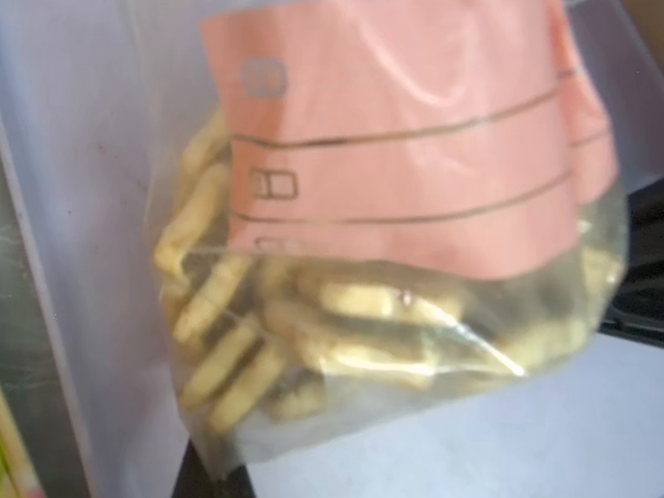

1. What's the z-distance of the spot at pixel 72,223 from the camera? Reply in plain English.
The spot at pixel 72,223 has a depth from the camera of 110 mm.
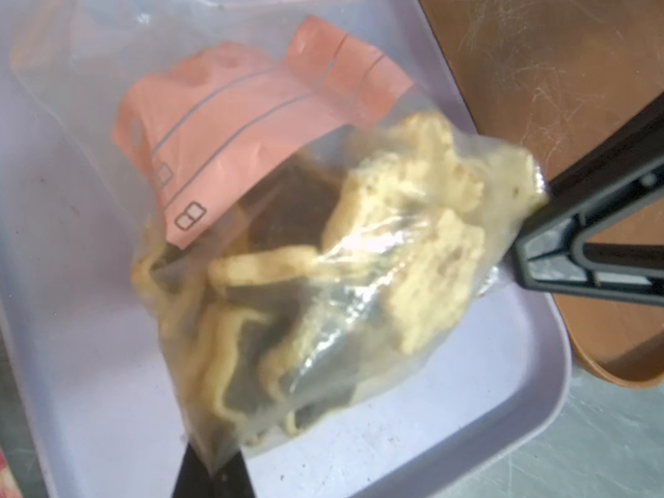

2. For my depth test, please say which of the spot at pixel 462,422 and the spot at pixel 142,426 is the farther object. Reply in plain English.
Between the spot at pixel 462,422 and the spot at pixel 142,426, the greater distance from the camera belongs to the spot at pixel 462,422.
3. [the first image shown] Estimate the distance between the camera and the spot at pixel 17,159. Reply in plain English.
The z-distance from the camera to the spot at pixel 17,159 is 103 mm.
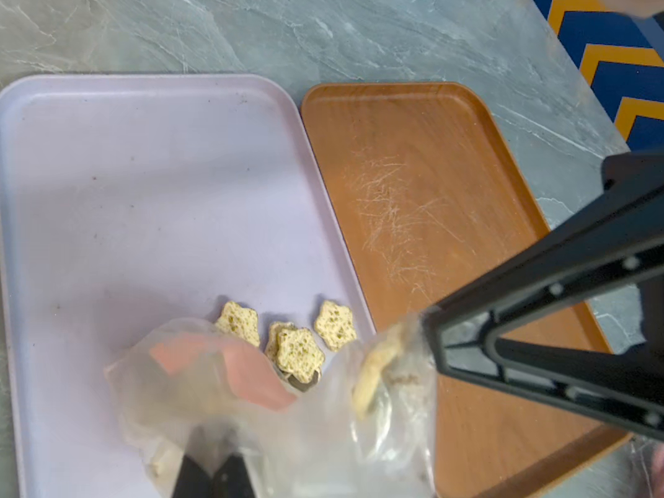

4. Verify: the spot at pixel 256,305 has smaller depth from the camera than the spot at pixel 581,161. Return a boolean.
true
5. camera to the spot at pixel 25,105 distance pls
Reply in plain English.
From the viewpoint of this photo, the spot at pixel 25,105 is 220 mm away.
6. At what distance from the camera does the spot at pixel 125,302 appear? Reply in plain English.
The picture puts the spot at pixel 125,302 at a depth of 225 mm.
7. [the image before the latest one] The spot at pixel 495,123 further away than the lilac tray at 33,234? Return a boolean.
true
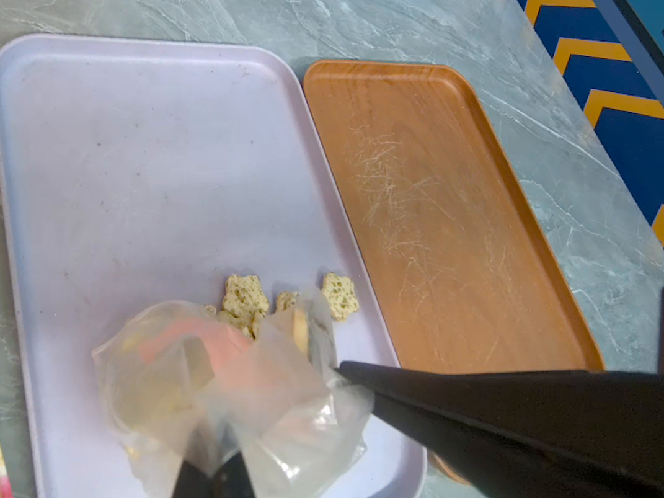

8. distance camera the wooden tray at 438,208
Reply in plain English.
The distance from the camera to the wooden tray at 438,208 is 400 mm.
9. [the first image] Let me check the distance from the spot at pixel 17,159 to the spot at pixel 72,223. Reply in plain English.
Taking depth into account, the spot at pixel 17,159 and the spot at pixel 72,223 are 25 mm apart.
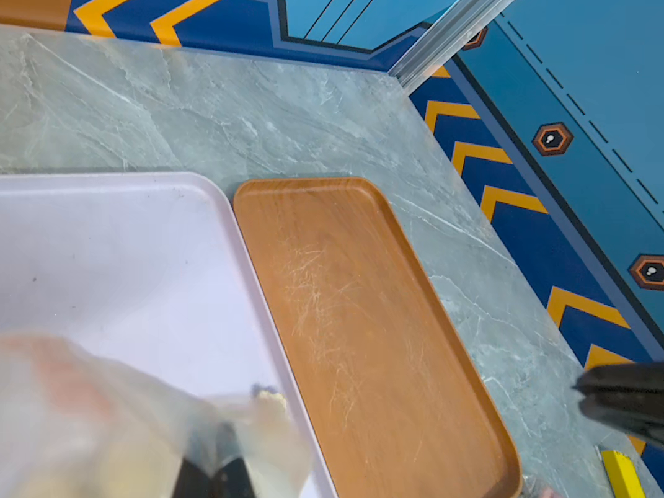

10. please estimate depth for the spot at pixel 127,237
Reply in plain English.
Measured from the camera, the spot at pixel 127,237 is 281 mm away.
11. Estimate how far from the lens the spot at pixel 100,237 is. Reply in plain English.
The distance from the camera to the spot at pixel 100,237 is 267 mm.
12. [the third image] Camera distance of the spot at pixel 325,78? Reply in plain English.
The camera depth at the spot at pixel 325,78 is 380 mm.
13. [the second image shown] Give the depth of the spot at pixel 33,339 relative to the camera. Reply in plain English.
The distance from the camera to the spot at pixel 33,339 is 135 mm.
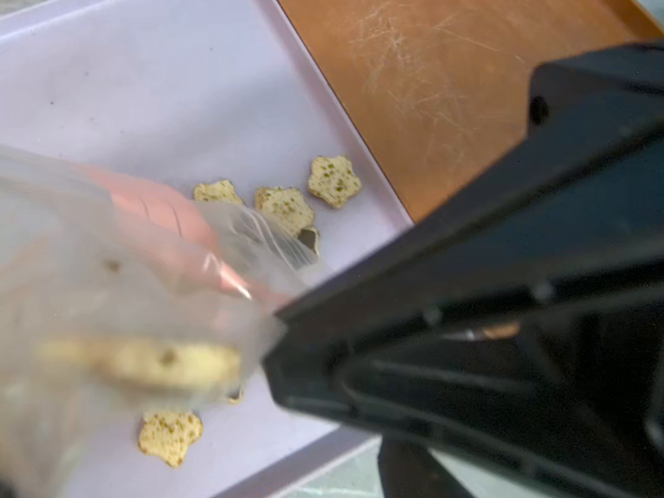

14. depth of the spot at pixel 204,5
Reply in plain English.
Measured from the camera, the spot at pixel 204,5 is 270 mm away.
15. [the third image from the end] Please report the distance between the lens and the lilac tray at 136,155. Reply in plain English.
The lilac tray at 136,155 sits 238 mm from the camera.
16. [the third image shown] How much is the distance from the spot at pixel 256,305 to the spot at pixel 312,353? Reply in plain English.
A string stretched from the spot at pixel 256,305 to the spot at pixel 312,353 would measure 44 mm.
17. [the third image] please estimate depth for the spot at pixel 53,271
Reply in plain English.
Measured from the camera, the spot at pixel 53,271 is 206 mm away.
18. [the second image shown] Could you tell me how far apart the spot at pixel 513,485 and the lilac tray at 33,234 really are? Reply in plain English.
The 3D distance between the spot at pixel 513,485 and the lilac tray at 33,234 comes to 232 mm.
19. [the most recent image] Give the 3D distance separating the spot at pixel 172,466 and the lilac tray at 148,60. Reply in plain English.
As the crow flies, the spot at pixel 172,466 to the lilac tray at 148,60 is 226 mm.
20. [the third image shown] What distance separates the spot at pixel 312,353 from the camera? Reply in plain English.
From the look of it, the spot at pixel 312,353 is 267 mm from the camera.
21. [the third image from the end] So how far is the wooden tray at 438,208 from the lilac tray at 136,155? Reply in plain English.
A string stretched from the wooden tray at 438,208 to the lilac tray at 136,155 would measure 264 mm.
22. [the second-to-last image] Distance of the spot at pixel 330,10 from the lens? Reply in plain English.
The camera depth at the spot at pixel 330,10 is 547 mm.
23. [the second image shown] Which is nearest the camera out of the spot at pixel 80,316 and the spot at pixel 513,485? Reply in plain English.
Between the spot at pixel 80,316 and the spot at pixel 513,485, the lens is nearest to the spot at pixel 80,316.
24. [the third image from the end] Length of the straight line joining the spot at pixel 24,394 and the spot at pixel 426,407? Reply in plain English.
The Euclidean distance from the spot at pixel 24,394 to the spot at pixel 426,407 measures 169 mm.
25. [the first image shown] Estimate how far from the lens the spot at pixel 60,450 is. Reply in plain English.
Relative to the camera, the spot at pixel 60,450 sits at a depth of 104 mm.
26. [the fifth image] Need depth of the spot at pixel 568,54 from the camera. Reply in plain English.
Looking through the camera, the spot at pixel 568,54 is about 670 mm away.
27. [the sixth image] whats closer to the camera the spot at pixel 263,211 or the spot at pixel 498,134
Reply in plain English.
Comparing the spot at pixel 263,211 and the spot at pixel 498,134, the smaller distance from the camera belongs to the spot at pixel 263,211.
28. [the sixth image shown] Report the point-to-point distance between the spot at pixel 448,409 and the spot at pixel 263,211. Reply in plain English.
Taking depth into account, the spot at pixel 448,409 and the spot at pixel 263,211 are 151 mm apart.
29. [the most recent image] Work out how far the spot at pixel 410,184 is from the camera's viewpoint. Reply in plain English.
Relative to the camera, the spot at pixel 410,184 sits at a depth of 269 mm.
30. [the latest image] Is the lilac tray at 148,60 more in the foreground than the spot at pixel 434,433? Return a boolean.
false
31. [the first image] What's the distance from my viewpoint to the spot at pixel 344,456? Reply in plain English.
The distance between the lens and the spot at pixel 344,456 is 133 mm.
